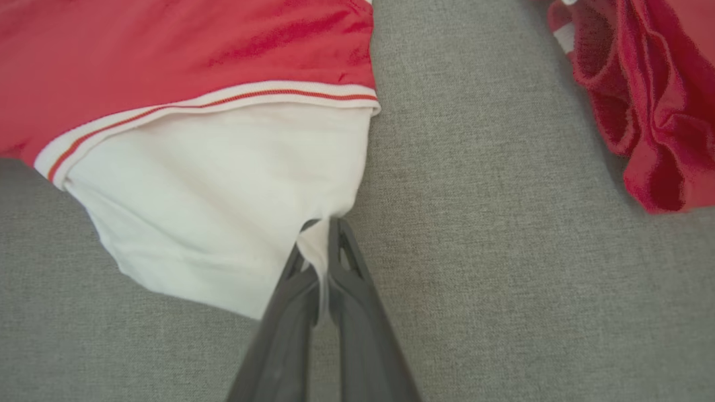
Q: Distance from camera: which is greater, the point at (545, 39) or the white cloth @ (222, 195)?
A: The point at (545, 39)
